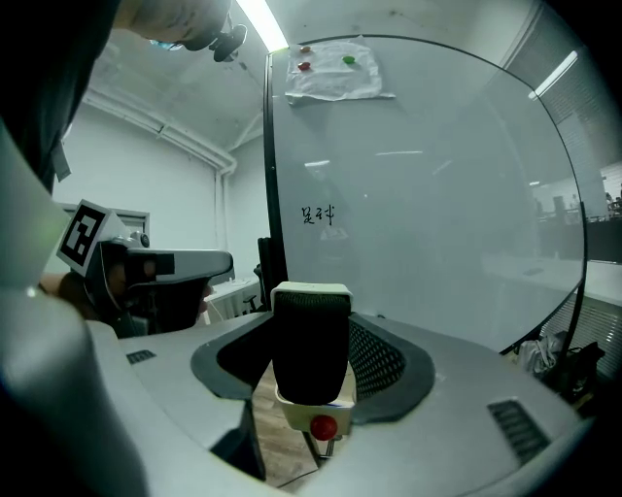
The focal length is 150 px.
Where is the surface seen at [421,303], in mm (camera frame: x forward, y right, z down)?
(181, 163, 87)

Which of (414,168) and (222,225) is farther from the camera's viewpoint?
(222,225)

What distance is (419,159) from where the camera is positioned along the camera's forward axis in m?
0.18

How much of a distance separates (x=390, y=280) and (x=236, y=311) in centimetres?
267.0

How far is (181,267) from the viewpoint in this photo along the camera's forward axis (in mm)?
105

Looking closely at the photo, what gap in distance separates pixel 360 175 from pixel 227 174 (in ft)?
10.30

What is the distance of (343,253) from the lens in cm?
20.4

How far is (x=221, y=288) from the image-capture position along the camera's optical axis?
68.18 inches

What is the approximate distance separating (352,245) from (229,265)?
15.6cm

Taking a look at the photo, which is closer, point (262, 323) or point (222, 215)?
point (262, 323)

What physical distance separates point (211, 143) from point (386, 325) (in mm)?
2908

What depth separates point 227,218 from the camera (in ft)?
8.19

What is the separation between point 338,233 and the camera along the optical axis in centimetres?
20.5

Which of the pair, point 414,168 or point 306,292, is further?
point 414,168

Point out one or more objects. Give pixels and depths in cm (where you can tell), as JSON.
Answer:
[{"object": "eraser", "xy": [311, 340], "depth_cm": 8.6}, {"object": "whiteboard box", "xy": [293, 413]}]

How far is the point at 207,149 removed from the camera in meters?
1.84

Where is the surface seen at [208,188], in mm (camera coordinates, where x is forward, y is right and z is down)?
(2159, -1799, -980)

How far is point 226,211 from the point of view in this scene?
248.2cm
